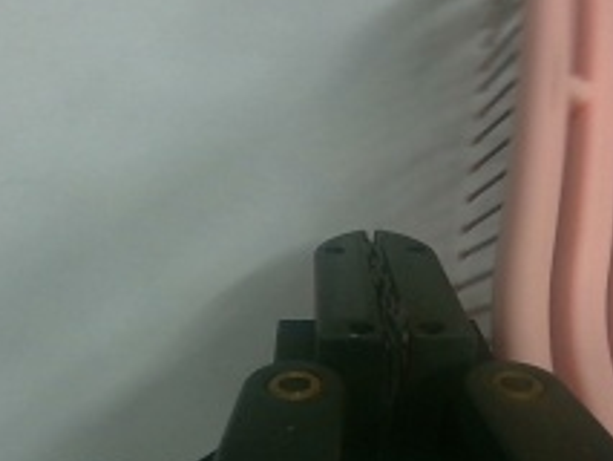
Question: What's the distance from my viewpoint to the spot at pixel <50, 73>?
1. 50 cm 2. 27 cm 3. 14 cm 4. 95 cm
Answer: 3.

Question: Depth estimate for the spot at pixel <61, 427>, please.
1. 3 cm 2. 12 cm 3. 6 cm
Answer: 2.

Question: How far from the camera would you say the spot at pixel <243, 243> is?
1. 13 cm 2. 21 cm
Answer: 1.

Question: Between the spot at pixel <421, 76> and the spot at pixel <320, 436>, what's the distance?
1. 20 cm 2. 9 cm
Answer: 2.

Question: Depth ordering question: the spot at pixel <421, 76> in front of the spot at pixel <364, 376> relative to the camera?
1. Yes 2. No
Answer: 2.

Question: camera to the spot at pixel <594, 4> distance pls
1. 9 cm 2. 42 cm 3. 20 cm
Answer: 1.

